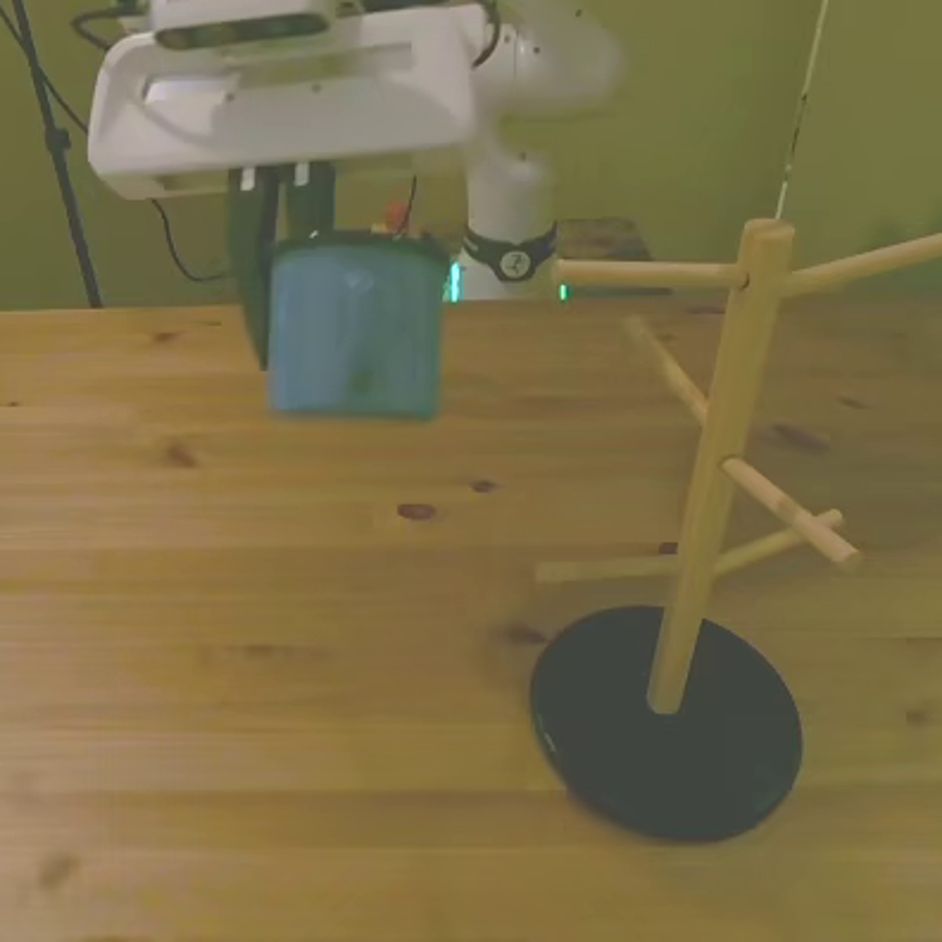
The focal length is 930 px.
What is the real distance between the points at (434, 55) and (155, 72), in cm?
14.7
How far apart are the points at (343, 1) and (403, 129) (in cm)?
8.1
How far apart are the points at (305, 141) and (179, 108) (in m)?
0.07
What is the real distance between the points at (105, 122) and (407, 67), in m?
0.16
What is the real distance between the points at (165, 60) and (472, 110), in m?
0.17
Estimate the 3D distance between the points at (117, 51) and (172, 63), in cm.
2.9
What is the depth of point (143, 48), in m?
0.48
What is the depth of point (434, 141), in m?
0.45
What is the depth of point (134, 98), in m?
0.48
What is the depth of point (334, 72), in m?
0.46
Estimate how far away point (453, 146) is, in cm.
45.3
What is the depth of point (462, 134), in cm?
44.3
